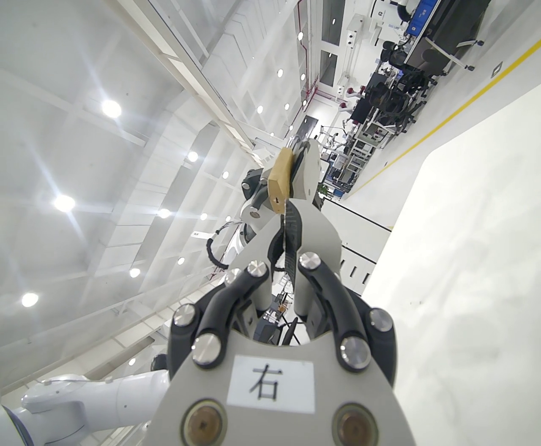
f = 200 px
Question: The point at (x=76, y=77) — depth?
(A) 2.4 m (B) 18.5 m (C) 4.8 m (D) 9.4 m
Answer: A

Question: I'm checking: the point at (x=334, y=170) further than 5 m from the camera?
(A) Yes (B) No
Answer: A

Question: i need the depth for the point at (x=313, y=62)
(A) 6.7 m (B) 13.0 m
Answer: A

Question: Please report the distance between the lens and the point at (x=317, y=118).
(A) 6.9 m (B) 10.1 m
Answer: A

